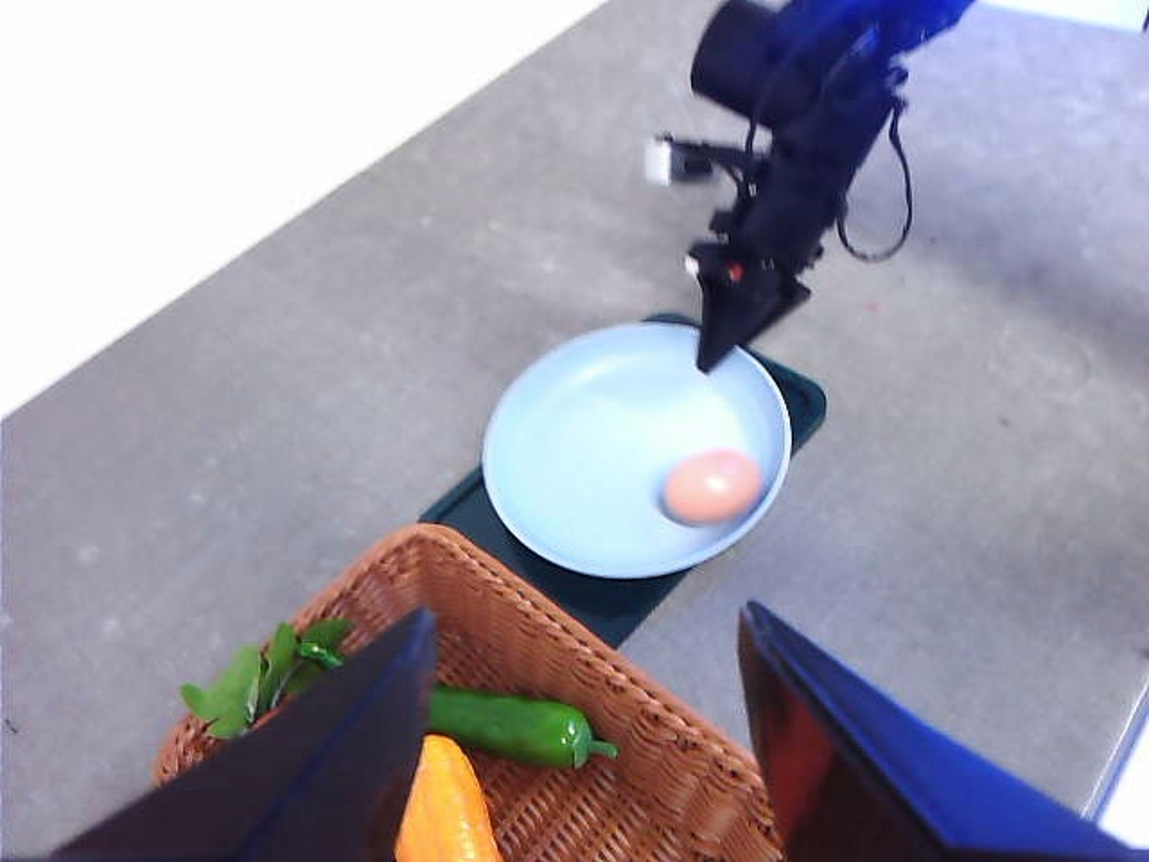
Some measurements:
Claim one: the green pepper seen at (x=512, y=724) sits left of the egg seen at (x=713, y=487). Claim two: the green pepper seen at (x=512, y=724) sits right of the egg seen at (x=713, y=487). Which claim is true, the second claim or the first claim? the first claim
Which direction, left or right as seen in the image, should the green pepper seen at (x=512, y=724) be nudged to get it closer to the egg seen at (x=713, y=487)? right
